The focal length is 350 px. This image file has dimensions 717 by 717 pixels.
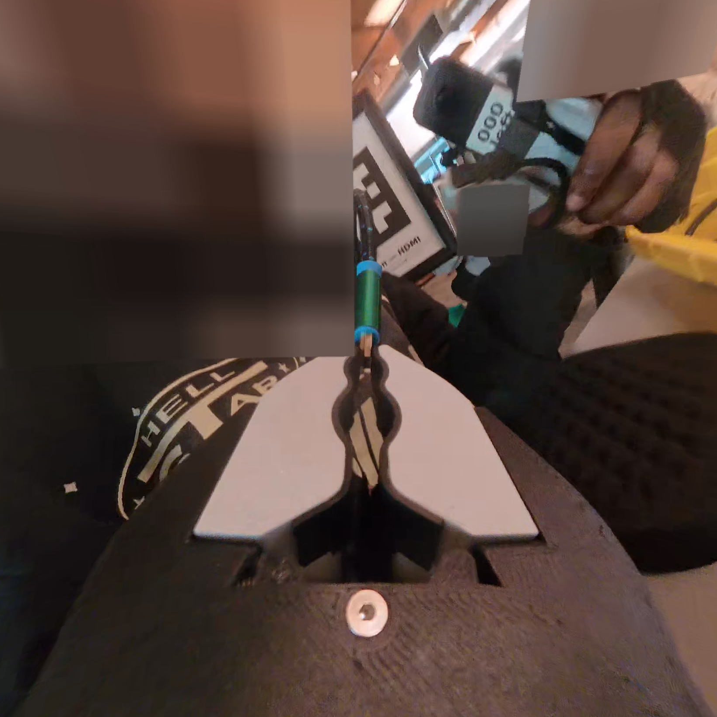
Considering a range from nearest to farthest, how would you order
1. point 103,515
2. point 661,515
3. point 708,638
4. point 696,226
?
point 708,638 → point 661,515 → point 103,515 → point 696,226

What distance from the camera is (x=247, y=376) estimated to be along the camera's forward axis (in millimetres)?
281

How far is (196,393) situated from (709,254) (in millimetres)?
380

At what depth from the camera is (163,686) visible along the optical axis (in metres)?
0.042

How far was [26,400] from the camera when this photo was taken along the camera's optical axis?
0.742ft

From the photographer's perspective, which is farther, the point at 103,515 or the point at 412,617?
the point at 103,515

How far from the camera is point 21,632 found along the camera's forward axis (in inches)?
7.76

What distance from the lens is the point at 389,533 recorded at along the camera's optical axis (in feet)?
0.250

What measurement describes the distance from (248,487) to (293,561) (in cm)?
1.7

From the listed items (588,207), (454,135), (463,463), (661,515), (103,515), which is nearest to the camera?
(463,463)

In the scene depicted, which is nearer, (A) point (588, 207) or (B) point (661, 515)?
(B) point (661, 515)

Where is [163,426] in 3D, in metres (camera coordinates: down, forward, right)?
(0.049, 0.252, -0.138)

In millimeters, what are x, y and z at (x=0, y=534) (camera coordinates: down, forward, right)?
(100, 201, -202)

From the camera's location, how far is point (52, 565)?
0.209m

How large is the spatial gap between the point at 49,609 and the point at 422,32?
17.609ft

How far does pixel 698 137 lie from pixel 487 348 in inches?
7.56

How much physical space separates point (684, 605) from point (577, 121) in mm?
228

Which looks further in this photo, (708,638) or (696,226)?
(696,226)

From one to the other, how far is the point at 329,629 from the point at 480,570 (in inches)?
1.09

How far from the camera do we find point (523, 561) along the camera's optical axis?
5.8 centimetres

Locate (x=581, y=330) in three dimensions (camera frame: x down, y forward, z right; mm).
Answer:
(-29, 370, 238)

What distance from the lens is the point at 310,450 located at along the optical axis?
0.266ft

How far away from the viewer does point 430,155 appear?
13.534ft
